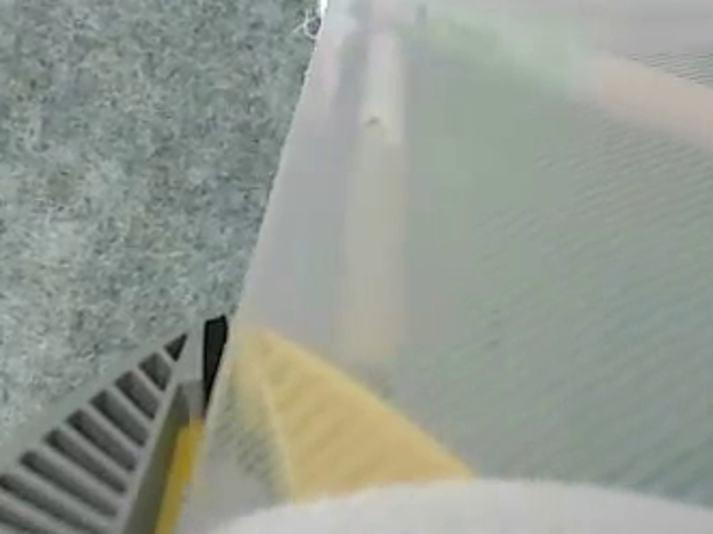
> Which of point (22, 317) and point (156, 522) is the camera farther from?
Point (22, 317).
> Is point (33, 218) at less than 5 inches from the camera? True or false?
False.
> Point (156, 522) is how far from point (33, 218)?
7.3 inches.
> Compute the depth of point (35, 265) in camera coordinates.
9.9 inches.
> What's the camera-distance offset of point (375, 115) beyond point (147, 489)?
4.5 inches.
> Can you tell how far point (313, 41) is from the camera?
9.8 inches.
